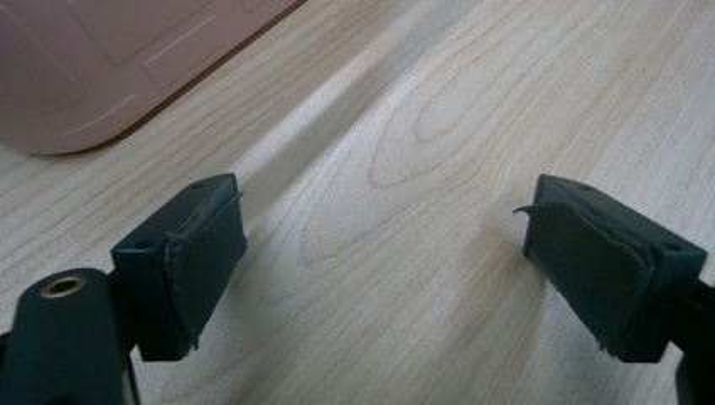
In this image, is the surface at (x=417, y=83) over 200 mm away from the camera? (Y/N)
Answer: N
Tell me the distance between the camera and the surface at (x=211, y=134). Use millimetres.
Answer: ~117 mm
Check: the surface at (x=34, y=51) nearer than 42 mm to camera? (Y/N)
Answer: N
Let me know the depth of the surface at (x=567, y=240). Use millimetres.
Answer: ~79 mm
